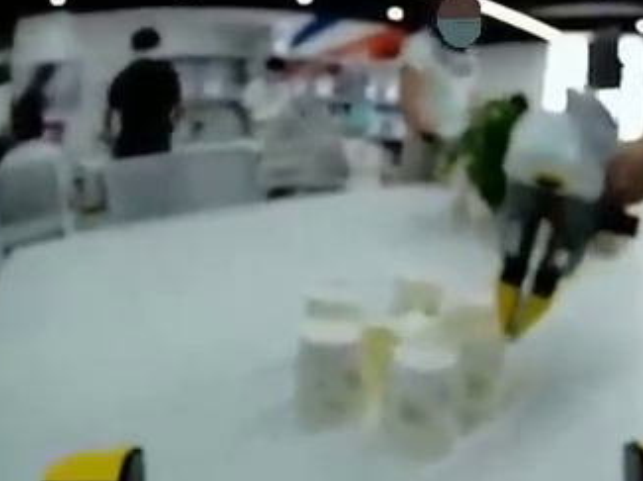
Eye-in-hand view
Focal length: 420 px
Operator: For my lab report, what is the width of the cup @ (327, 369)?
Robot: 5.3 cm
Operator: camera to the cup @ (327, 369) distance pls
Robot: 33.6 cm
